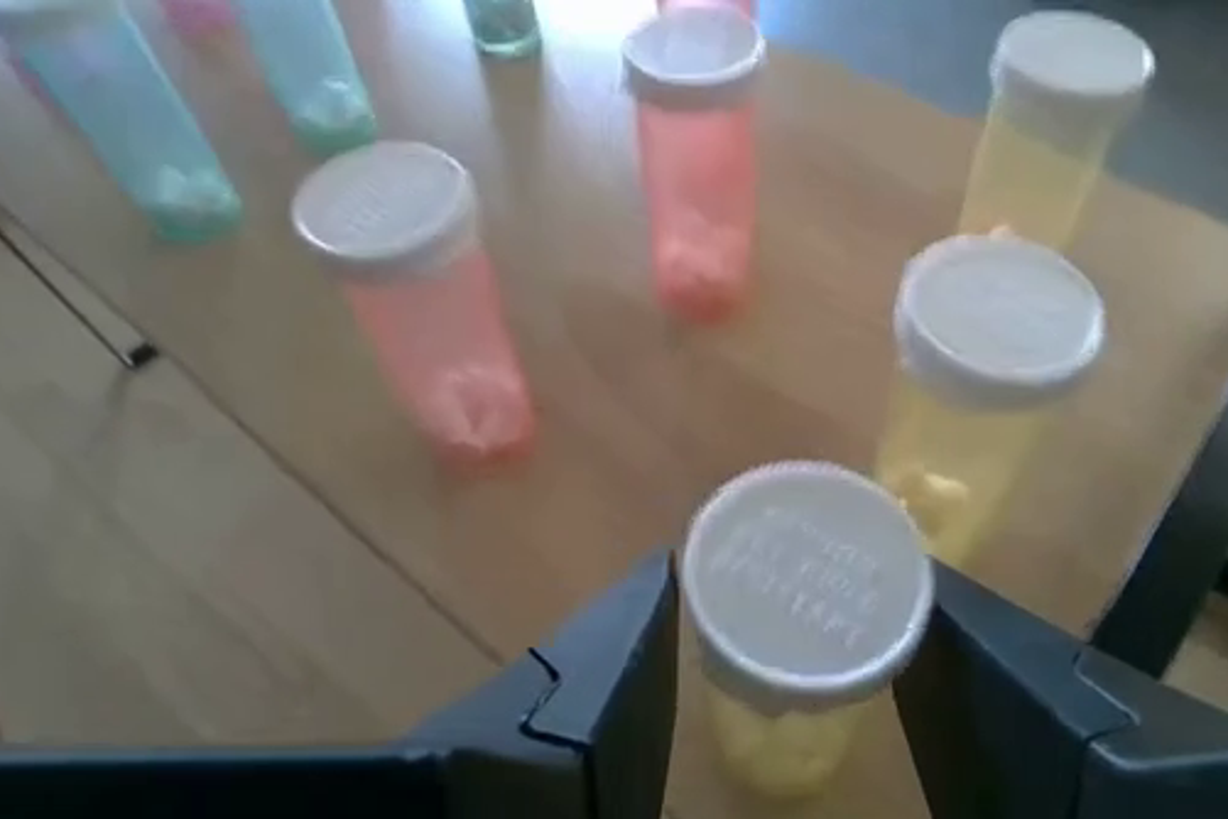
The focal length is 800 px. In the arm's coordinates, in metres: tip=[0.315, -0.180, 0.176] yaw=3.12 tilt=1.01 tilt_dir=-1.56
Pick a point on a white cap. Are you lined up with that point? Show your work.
White cap: pixel (805, 572)
Spot straight below the gripper: (794, 577)
Error right in the image: about 0.000 m
Error up in the image: about -0.012 m
Image right, in the arm's axes = (cos(yaw), sin(yaw)) = (cos(3.12), sin(3.12)) = (-1.000, 0.022)
Image up, in the arm's axes = (-sin(yaw), cos(yaw)) = (-0.022, -1.000)
Move = error right * image right + error up * image up = 0.000 * (-1.000, 0.022) + (-0.012) * (-0.022, -1.000) = (0.000, 0.012) m
New position = tip + move = (0.315, -0.180) + (0.000, 0.012) = (0.315, -0.168) m
Length of the move = sqrt(0.000^2 + 0.012^2) = 0.012 m
Lined up (within 0.02 m)? 0.012 < 0.02, so yes
